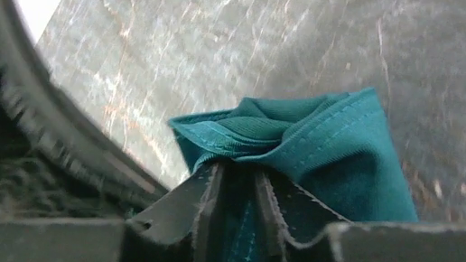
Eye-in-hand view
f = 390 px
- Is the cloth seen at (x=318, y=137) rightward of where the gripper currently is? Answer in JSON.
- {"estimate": true}
